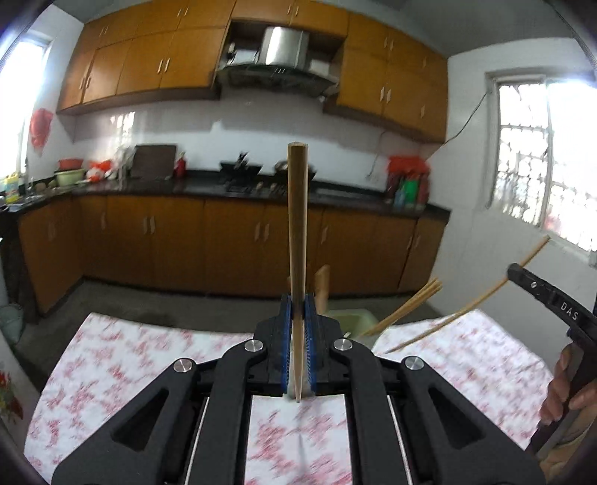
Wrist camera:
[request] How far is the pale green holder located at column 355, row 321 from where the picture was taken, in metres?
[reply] The camera is 0.358 metres from the pale green holder located at column 355, row 321.
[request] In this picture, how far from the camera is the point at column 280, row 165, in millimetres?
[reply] 1575 millimetres, roughly.
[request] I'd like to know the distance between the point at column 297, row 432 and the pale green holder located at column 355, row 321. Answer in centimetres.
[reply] ~20.7 centimetres
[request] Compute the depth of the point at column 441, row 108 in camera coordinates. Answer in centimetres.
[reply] I'd estimate 157.0 centimetres.
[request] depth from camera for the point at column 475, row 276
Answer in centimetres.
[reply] 138.6 centimetres from the camera.
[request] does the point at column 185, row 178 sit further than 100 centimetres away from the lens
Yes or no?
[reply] Yes.
